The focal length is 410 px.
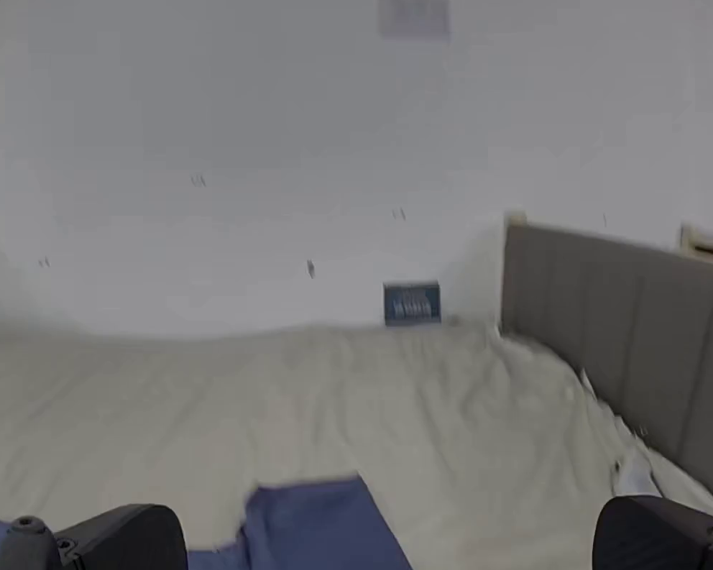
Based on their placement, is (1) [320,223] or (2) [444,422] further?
(1) [320,223]

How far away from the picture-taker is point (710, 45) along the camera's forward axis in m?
1.108

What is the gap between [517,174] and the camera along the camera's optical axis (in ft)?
3.980

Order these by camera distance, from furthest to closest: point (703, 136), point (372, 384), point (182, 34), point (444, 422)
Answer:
point (703, 136) > point (182, 34) > point (372, 384) > point (444, 422)

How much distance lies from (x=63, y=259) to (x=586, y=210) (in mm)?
1808

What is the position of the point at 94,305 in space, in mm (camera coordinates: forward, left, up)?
(1231, 903, -57)

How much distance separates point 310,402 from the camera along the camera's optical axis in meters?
0.754

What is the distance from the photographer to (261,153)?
1172mm

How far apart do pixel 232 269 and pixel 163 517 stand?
1.209 metres

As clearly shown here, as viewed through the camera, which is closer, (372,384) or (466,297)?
(372,384)

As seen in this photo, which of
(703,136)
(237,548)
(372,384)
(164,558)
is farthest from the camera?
(703,136)

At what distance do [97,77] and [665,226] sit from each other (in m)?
2.100

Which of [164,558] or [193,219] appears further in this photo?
[193,219]

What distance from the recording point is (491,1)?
1.090 metres

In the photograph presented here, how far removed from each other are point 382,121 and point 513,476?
102.4cm

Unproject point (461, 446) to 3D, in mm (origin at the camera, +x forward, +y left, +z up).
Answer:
(576, -157, -246)

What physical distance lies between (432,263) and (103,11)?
1428 mm

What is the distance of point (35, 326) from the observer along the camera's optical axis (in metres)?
1.233

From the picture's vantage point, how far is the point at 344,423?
2.213ft

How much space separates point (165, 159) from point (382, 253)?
2.432ft

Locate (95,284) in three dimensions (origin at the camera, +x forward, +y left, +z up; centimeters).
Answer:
(122.0, 88.9, 1.3)

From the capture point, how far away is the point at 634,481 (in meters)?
0.399

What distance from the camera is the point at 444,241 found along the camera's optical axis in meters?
1.248
